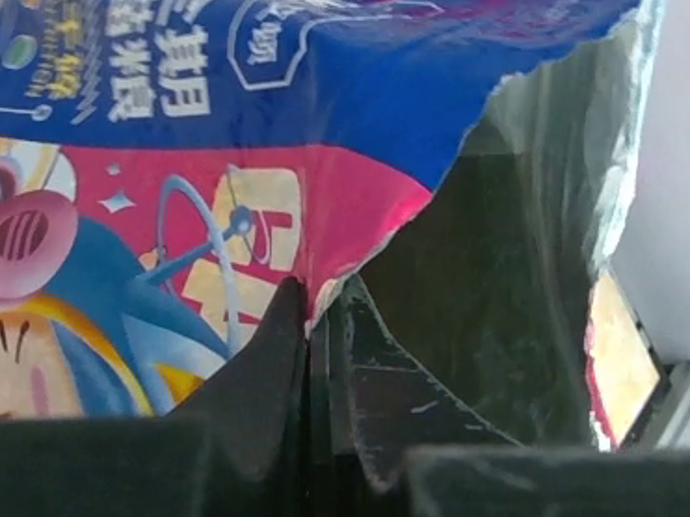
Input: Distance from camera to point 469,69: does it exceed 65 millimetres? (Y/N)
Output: Y.
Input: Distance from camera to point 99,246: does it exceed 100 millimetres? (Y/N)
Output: Y.
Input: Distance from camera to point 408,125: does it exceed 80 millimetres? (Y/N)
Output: Y.
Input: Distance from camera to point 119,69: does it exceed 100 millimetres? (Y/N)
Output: Y.
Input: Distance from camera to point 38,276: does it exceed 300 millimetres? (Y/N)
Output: N.
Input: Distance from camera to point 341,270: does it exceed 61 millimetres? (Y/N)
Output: Y.
